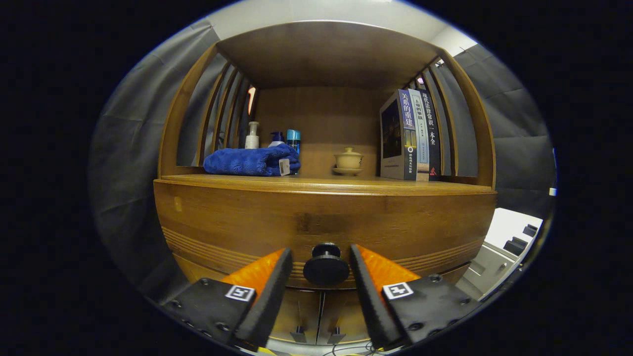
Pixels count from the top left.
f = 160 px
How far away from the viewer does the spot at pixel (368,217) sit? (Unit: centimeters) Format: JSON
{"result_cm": 15.8}
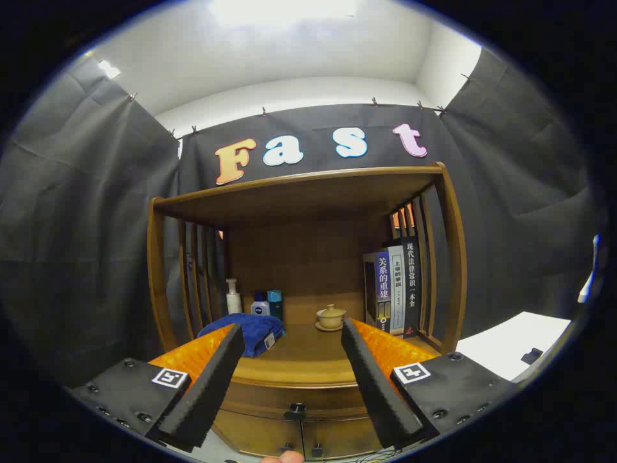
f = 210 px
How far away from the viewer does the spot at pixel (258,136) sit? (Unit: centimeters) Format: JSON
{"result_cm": 133.2}
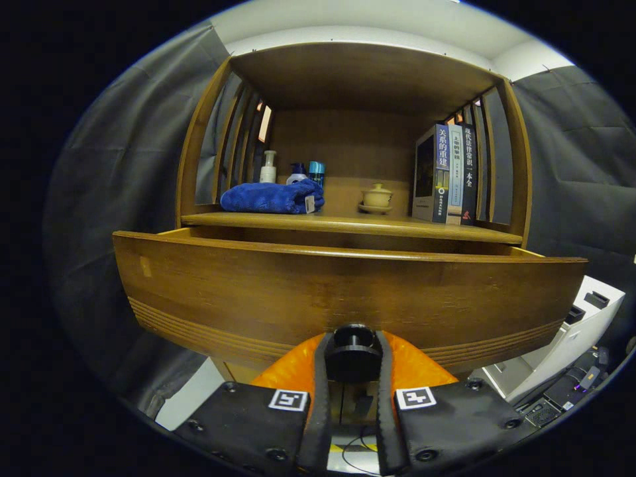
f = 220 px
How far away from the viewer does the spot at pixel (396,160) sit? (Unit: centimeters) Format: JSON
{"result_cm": 58.7}
